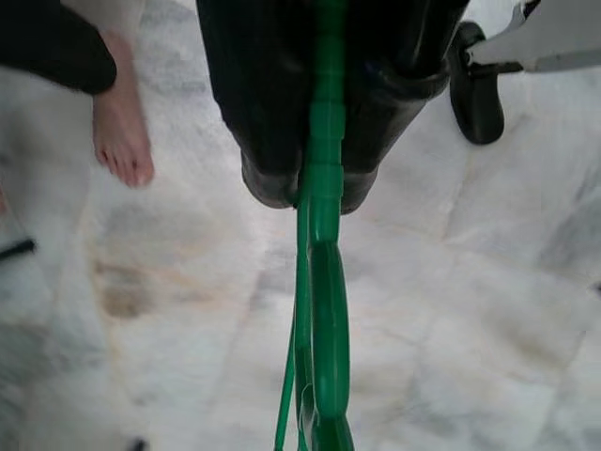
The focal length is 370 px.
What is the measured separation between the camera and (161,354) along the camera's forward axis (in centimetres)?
64.5

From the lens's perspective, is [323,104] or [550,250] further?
[550,250]

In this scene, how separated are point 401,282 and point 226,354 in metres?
0.323

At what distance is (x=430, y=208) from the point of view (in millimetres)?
607

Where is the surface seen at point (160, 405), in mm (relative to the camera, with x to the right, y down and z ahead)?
(-246, 316, 661)

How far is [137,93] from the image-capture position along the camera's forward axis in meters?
0.561

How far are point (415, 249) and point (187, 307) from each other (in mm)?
397

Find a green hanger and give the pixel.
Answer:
(319, 310)

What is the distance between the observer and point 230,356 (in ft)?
2.096

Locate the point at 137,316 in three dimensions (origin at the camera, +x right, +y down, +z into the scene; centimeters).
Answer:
(-27.7, 15.1, 64.1)

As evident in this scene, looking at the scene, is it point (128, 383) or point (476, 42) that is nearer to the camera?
point (476, 42)

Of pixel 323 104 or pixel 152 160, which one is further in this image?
pixel 152 160

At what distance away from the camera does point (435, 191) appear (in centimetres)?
60.4

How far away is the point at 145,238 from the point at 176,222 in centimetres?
6.1

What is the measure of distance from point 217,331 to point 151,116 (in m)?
0.377

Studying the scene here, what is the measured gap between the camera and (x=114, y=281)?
0.637 meters

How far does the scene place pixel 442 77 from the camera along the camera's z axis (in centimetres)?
6.2

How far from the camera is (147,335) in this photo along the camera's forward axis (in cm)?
64.4
